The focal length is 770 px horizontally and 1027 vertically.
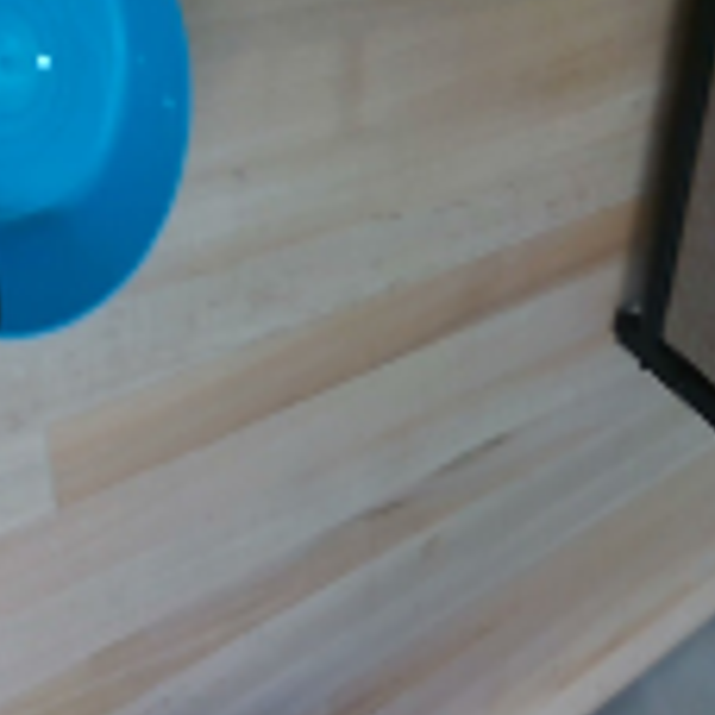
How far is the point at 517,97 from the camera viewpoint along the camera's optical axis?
1.369 feet

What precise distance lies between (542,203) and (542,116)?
4.2 centimetres

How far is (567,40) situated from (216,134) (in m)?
0.204

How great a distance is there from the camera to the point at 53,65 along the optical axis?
0.293 metres

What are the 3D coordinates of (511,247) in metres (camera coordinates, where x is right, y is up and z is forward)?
(0.091, 0.049, 0.457)

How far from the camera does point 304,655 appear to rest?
1.590ft

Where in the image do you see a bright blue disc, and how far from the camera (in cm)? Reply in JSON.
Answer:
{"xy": [59, 134], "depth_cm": 30.1}

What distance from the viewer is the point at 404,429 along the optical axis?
46.3 cm

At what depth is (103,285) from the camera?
0.294 metres

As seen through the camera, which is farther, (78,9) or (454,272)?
(454,272)

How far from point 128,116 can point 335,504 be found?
21.8 cm

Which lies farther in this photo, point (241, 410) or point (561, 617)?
point (561, 617)

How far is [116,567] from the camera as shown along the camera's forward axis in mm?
387

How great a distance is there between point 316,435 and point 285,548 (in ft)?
0.183

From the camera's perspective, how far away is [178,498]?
1.287 ft

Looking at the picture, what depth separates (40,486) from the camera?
350mm

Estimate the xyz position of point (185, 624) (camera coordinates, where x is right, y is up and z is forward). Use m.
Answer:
(-0.093, -0.108, 0.424)

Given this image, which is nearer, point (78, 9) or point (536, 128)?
point (78, 9)
